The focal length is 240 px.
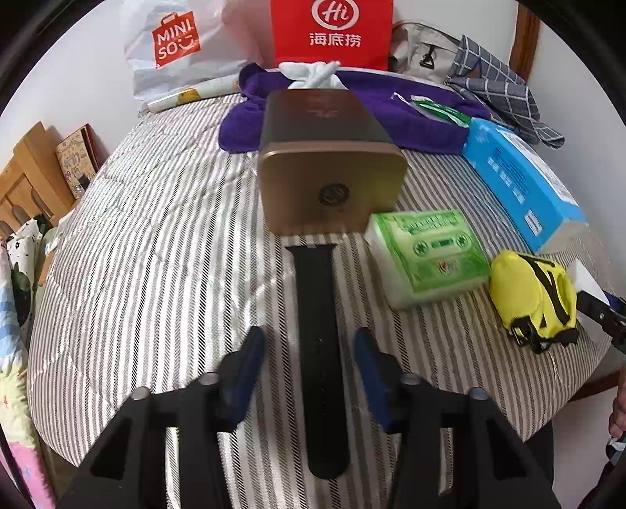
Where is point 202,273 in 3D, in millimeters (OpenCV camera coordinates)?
(-68, 1, 143)

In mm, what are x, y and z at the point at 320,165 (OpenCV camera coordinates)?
(5, -53, 112)

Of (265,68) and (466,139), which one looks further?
(265,68)

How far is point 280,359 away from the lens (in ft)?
0.389

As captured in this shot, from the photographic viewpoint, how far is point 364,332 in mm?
109

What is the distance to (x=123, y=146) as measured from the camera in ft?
0.837

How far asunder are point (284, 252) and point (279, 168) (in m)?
0.055

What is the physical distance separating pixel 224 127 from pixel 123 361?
0.715 feet

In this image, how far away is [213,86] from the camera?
0.296m

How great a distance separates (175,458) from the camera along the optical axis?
3.37 inches

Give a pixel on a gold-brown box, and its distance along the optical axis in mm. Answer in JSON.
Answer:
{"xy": [328, 187], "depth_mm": 125}

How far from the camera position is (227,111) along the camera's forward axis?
0.278 m

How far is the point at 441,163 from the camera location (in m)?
0.215

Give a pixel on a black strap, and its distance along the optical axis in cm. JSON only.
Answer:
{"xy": [315, 285], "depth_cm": 14.0}

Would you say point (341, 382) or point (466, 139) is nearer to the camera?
point (341, 382)

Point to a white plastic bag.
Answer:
[171, 42]

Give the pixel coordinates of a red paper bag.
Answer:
[332,30]

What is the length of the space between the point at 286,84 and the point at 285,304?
0.342m

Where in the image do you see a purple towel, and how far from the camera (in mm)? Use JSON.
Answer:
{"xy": [390, 114], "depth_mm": 192}

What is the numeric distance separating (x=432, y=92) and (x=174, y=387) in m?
0.525

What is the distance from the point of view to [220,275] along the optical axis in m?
0.143

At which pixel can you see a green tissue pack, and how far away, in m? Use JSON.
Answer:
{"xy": [430, 255], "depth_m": 0.123}

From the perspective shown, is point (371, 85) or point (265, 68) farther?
point (265, 68)
